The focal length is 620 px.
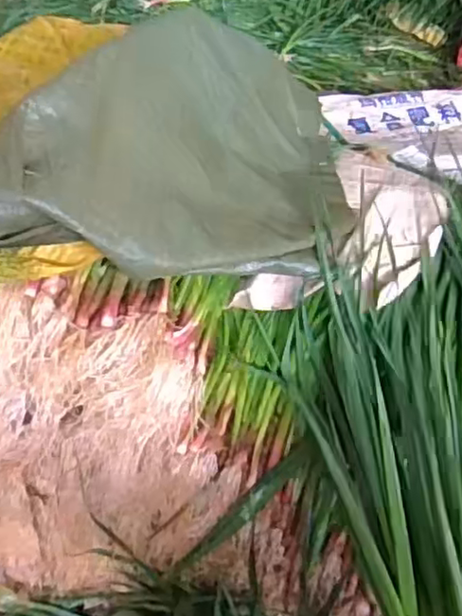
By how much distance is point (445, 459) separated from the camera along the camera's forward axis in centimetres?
53.9

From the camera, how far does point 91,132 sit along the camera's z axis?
1.780 feet

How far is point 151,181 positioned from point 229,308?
7.53 inches

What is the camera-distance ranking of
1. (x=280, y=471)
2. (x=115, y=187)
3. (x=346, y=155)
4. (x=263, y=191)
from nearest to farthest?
(x=115, y=187) → (x=280, y=471) → (x=263, y=191) → (x=346, y=155)

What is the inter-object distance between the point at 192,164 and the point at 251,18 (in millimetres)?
1352

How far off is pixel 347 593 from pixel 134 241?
0.39 meters

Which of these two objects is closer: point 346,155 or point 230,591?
point 230,591

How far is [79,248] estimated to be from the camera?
0.60 meters

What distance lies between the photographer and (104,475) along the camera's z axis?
654 millimetres

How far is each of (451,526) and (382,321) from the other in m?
0.25

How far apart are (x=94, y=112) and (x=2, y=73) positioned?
284 mm

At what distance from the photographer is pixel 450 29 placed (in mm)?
1873

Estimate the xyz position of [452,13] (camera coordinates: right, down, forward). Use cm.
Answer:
(69.1, -92.1, 185.1)

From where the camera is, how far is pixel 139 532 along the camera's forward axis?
2.170 feet

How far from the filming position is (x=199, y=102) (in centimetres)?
66.3

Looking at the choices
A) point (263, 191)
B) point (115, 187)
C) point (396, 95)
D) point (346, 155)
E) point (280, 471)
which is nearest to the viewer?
point (115, 187)

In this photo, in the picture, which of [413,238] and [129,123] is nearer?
[129,123]

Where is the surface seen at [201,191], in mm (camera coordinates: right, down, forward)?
(-30, -118, 623)

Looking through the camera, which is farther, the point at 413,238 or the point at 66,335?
the point at 413,238

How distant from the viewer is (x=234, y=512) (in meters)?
0.61

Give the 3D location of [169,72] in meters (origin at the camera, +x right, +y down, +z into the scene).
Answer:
(-0.064, -0.246, 0.638)

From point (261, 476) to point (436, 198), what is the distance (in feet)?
1.37

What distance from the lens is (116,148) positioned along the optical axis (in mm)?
555
